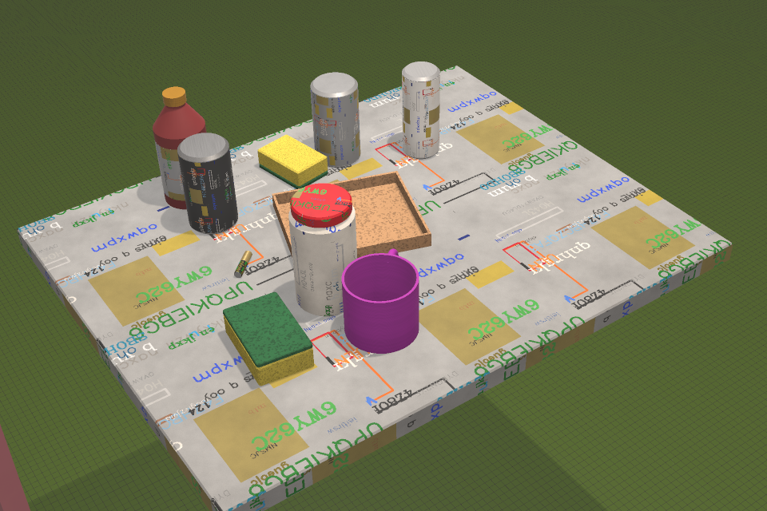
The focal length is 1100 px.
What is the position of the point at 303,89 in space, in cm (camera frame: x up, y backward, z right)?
(49.4, -327.4, -23.9)

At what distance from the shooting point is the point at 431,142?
156.8 cm

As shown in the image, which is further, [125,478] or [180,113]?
[125,478]

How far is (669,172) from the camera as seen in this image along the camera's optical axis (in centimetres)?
290.1

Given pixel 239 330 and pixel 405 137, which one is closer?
pixel 239 330

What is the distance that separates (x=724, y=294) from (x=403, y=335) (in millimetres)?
1461

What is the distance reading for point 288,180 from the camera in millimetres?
1540

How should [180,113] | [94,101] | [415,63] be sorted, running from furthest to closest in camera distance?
[94,101], [415,63], [180,113]

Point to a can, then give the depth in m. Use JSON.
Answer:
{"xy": [420, 109], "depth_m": 1.529}

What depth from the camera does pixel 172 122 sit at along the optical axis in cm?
142.8

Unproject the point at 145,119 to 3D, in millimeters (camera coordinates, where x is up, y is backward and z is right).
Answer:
(392, -3161, -684)

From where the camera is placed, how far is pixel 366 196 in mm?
1512

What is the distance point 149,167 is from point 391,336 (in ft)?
6.092

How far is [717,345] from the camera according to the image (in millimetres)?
2385

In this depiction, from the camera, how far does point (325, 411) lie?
1204mm

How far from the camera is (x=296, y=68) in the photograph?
3377 mm

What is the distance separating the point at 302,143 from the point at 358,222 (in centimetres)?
17.5

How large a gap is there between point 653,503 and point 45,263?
1227 mm
